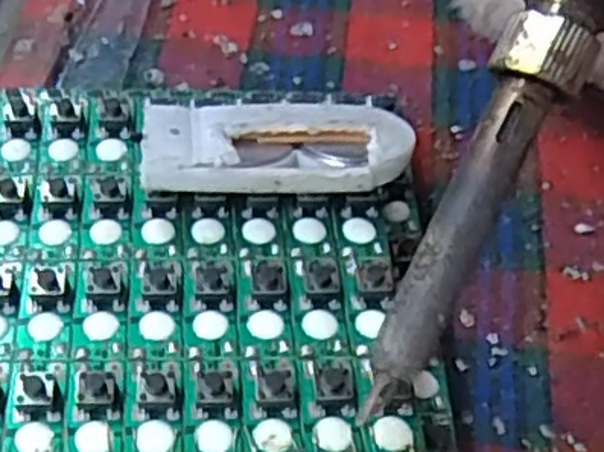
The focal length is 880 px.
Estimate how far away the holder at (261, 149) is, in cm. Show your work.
Opposite edges: (140, 149), (414, 149)
Physical span ≈ 5.2 cm
Span in pixels = 414 − 140 = 274 px
Depth = focal length × physical span / span in pixels = 880 × 5.2 / 274 = 16.7 cm
